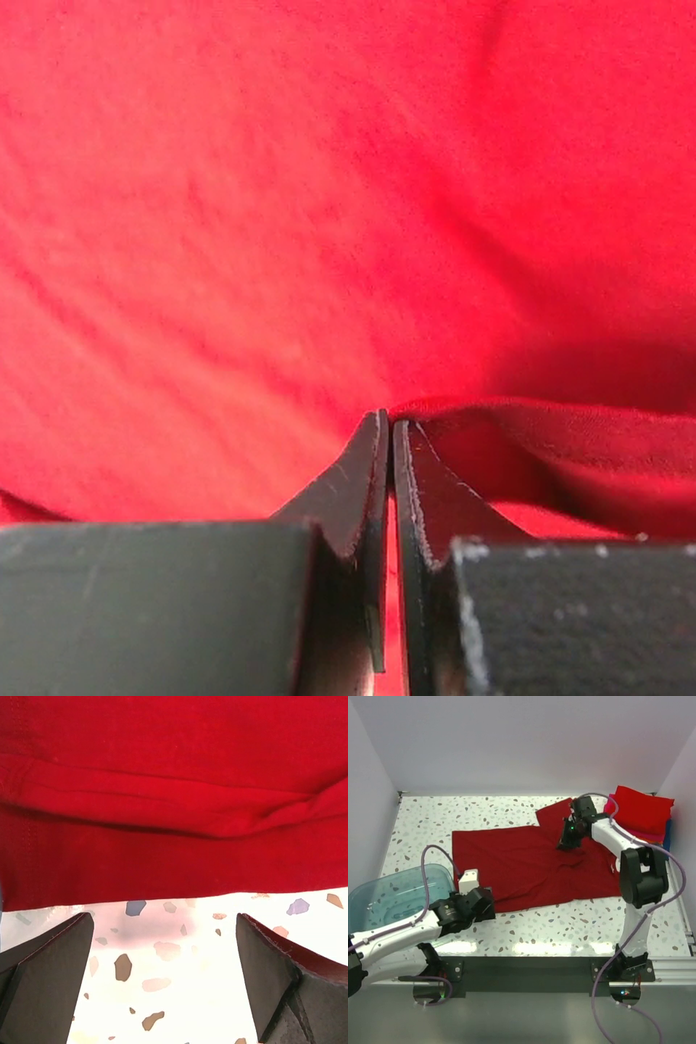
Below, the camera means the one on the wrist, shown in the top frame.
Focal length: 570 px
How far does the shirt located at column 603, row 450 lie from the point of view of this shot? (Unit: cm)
17.3 cm
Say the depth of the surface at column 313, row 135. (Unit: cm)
18.5 cm
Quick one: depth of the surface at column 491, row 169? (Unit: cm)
16.0 cm
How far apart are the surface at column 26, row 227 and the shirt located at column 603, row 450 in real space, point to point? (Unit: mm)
268 mm
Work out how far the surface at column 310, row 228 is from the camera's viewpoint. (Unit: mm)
201 mm
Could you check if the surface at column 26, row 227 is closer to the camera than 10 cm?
No
